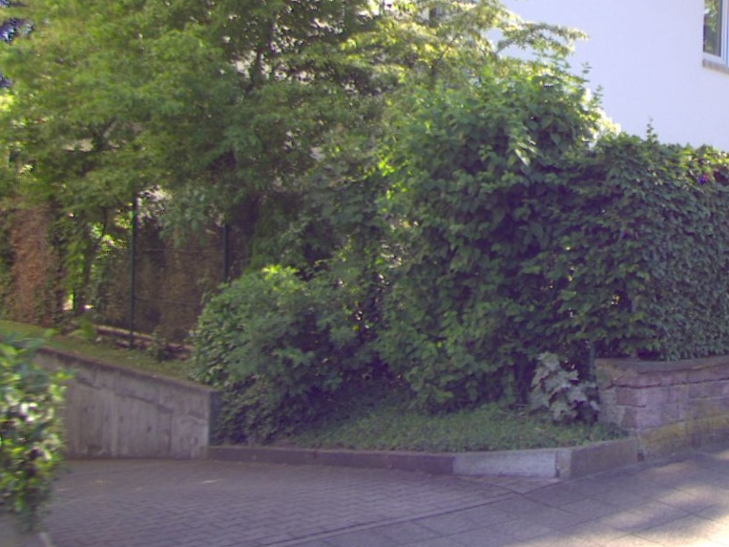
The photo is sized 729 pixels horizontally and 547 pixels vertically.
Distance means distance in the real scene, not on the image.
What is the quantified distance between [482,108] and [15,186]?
43.1ft

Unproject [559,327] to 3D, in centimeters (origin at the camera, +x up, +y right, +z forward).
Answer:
(-41, 155, 741)

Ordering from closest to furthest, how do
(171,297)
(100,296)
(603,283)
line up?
(603,283)
(171,297)
(100,296)

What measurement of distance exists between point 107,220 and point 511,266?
36.7 ft

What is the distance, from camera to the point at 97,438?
12.1 m

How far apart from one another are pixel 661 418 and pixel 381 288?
11.2 ft

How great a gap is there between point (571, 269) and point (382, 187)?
9.42 ft

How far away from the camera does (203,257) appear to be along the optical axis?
1282cm

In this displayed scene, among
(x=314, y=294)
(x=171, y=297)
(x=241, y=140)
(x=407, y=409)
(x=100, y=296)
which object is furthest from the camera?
(x=100, y=296)

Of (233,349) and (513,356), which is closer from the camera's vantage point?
(513,356)

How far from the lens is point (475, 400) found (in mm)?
7894

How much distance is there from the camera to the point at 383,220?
28.9 ft

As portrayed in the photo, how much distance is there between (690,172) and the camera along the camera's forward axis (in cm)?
689

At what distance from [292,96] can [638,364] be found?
5242 millimetres

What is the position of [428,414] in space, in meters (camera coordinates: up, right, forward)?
(-1.11, 0.53, 7.73)

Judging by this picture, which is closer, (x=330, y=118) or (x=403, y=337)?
(x=403, y=337)

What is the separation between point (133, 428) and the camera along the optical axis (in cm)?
1116

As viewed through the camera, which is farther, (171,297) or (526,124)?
(171,297)

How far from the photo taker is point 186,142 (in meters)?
10.8

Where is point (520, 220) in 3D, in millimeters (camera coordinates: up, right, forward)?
(420, 1263, 7614)

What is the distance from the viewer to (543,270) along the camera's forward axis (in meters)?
7.48

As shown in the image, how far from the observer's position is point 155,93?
32.6 feet

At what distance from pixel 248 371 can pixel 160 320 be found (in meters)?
5.74
